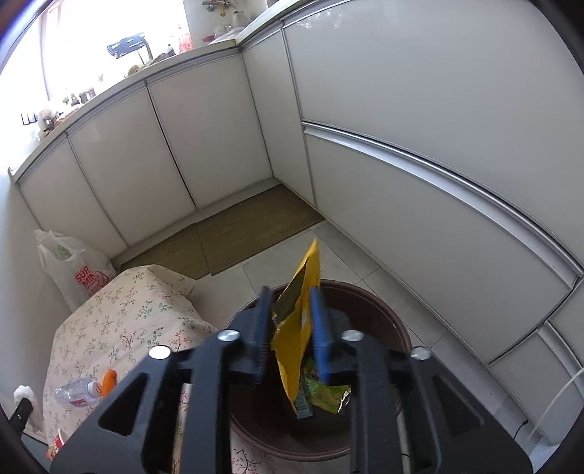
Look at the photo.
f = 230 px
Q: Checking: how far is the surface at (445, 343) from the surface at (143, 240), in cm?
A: 125.0
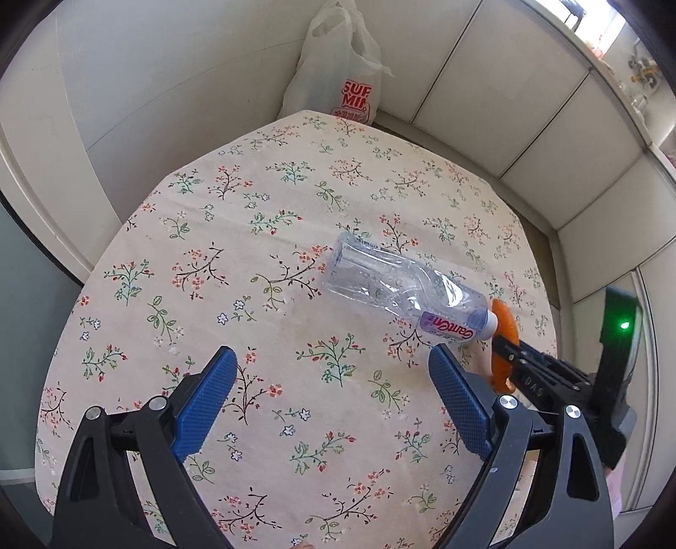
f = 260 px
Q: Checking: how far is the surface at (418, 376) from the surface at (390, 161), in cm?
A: 29.2
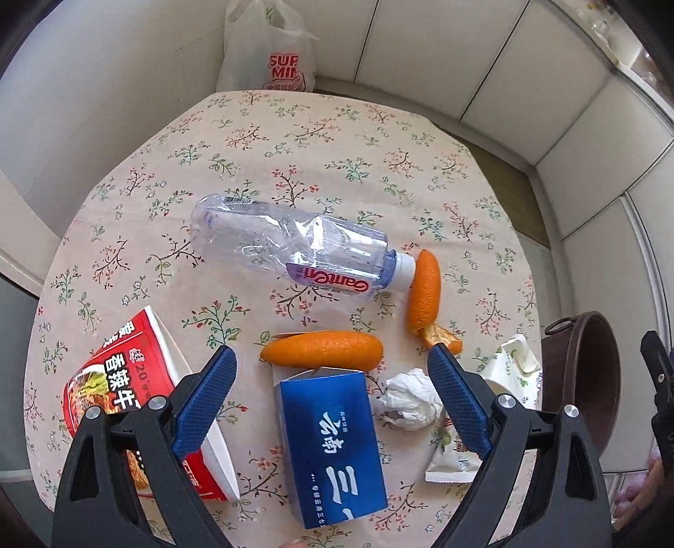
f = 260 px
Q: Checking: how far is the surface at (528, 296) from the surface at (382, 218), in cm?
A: 21.9
